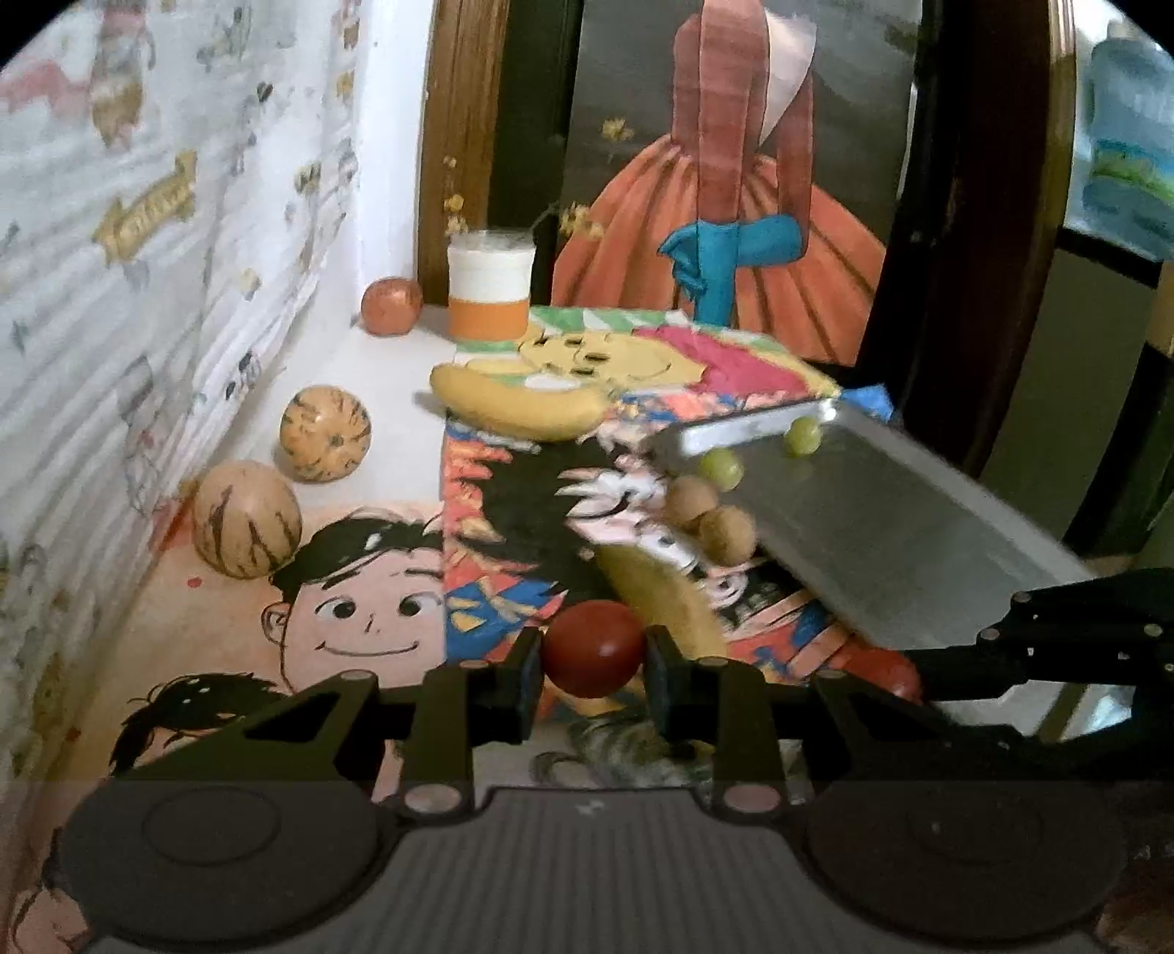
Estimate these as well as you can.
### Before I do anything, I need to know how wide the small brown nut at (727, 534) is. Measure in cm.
Approx. 3 cm

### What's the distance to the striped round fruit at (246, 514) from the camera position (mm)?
Approx. 189 mm

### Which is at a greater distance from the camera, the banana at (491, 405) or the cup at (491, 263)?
The cup

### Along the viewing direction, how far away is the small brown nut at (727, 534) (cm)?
Approx. 25 cm

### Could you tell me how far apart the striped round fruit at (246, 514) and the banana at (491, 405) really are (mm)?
Approx. 176 mm

